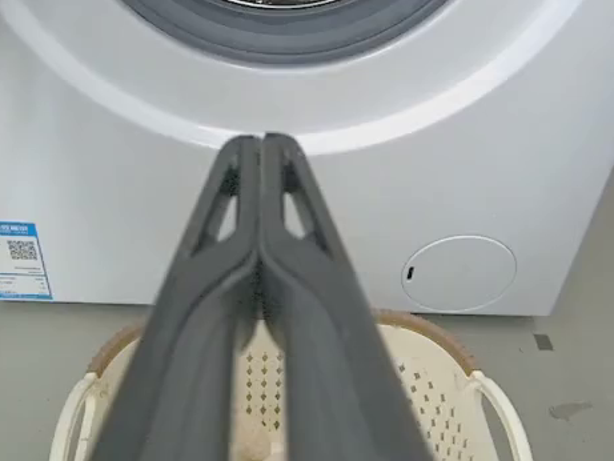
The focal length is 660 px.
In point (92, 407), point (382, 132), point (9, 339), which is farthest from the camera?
point (9, 339)

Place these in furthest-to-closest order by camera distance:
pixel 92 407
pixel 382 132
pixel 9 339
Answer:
pixel 9 339, pixel 382 132, pixel 92 407

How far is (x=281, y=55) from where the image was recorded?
1.702 ft

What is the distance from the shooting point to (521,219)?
62.0 cm

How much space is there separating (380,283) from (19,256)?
1.171 ft

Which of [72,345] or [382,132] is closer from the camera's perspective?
[382,132]

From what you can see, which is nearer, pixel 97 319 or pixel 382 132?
pixel 382 132

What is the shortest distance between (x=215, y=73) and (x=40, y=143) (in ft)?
0.536

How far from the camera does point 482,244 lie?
25.31 inches

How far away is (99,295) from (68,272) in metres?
0.041

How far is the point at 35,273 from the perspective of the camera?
2.143 feet

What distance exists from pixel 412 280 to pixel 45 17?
42.3 cm

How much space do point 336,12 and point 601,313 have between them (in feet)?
1.586

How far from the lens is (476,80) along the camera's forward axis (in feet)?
1.727

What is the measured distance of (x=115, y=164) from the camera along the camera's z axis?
56.3 centimetres

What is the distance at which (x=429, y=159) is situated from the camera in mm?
568

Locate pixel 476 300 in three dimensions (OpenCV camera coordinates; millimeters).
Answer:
(171, 70, 700)

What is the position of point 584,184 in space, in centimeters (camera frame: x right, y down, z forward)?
(24.6, -4.2, 59.4)

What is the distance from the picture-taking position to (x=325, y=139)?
1.840ft

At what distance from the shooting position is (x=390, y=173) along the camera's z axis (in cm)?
57.8

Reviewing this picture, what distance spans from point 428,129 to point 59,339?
1.413 ft

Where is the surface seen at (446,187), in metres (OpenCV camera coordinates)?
(0.123, -0.039, 0.591)
